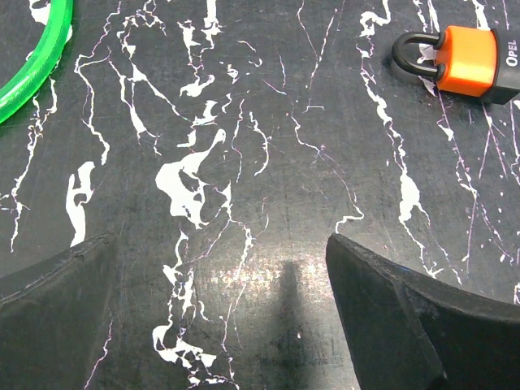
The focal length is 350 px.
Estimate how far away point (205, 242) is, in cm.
17.8
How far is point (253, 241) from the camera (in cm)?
18.0
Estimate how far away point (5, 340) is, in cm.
7.4
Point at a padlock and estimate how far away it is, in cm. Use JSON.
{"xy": [480, 60], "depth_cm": 20.4}
